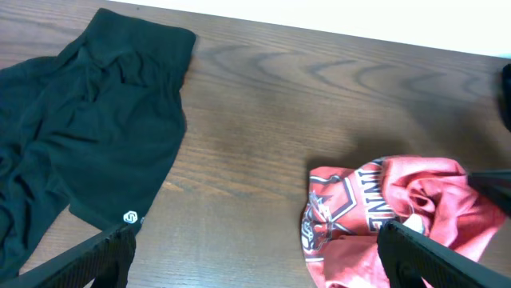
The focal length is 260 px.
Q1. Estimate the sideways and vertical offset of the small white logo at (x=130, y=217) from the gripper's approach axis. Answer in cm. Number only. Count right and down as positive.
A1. -18.1, 18.2

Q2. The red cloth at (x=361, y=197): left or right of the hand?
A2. right

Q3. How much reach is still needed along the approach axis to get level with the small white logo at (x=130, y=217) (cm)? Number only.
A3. 21.3

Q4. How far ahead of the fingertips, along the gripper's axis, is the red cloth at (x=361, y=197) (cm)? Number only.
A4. 21.0

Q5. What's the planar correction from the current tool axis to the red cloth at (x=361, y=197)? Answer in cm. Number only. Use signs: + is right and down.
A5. 13.9, 14.4

